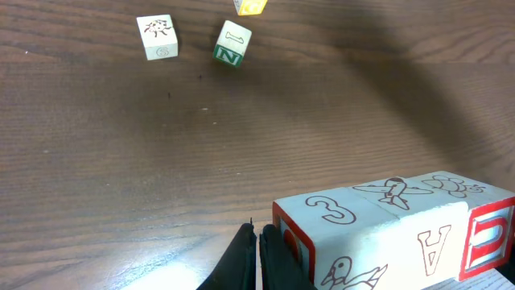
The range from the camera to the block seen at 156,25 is 0.241 m.
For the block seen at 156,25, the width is 0.029 m.
